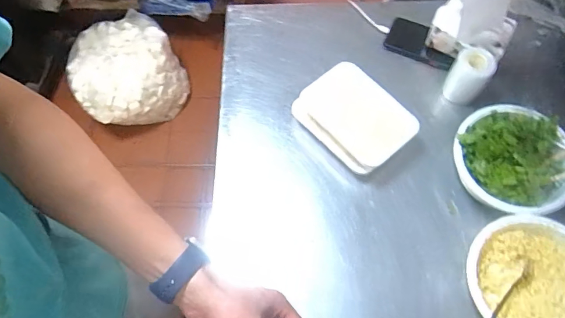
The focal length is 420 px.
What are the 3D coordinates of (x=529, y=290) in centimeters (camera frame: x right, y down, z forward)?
(33.5, 17.8, 56.7)

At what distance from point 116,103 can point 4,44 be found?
1.185m

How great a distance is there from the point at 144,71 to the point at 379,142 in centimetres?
107.2

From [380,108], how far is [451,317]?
309mm

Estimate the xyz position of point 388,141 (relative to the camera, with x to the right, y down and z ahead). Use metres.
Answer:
(0.159, -0.026, 0.624)

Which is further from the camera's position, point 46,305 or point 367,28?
point 367,28

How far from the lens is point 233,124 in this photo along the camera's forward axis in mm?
700

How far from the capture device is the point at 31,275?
32.0 cm

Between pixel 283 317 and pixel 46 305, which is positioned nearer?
pixel 46 305

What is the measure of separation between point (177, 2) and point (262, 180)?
1153 millimetres

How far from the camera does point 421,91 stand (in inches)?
29.23

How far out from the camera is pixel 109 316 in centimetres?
42.2

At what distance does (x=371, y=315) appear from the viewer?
1.891ft

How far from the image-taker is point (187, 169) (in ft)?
5.130

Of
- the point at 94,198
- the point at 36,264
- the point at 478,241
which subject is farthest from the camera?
the point at 478,241

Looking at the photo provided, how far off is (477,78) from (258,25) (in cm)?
40.1

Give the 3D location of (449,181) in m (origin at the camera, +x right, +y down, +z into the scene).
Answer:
(0.259, 0.035, 0.648)

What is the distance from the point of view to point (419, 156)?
2.191 ft

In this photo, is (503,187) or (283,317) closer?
(283,317)

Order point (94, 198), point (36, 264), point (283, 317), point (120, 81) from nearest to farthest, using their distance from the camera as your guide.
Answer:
point (36, 264), point (94, 198), point (283, 317), point (120, 81)

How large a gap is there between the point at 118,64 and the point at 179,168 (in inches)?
16.77

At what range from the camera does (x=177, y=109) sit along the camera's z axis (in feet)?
5.334

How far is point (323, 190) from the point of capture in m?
0.652
